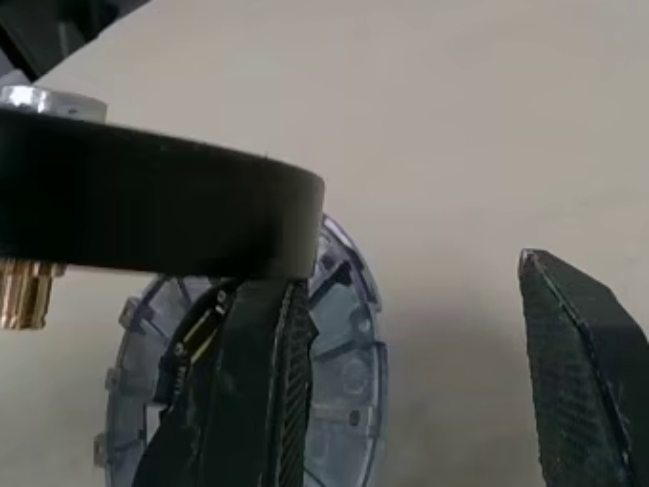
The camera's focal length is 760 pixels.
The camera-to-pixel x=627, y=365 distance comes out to 76 mm.
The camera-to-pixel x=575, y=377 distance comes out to 81 mm.
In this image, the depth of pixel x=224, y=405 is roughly 74 mm.
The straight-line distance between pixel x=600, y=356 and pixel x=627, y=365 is 3 mm.
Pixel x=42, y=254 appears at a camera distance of 71 mm.
